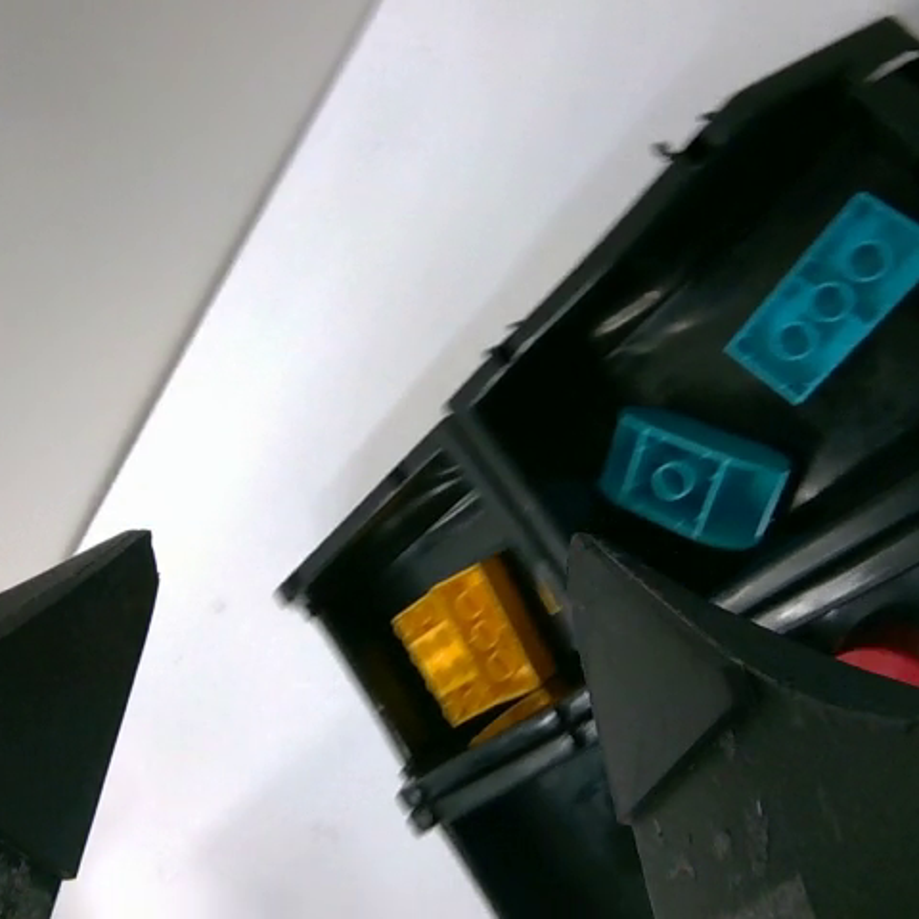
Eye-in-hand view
How far are the fingers' ends from the teal blue rectangular plastic brick at 872,253? (Unit: cm) -> Approx. 20.2 centimetres
